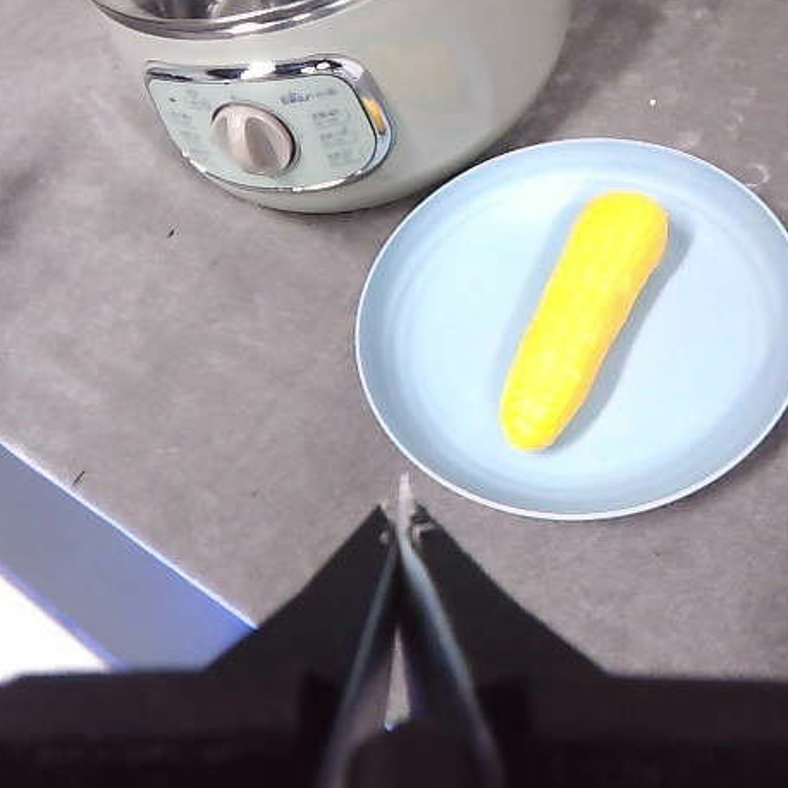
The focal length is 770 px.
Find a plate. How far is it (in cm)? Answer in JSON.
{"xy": [699, 379], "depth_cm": 33.9}
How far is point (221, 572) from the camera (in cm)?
35.7
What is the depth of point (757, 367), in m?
0.331
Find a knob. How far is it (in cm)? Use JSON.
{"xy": [252, 135], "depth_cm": 36.8}
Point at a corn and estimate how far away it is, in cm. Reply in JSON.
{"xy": [615, 246], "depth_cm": 34.1}
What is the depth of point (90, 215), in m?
0.496
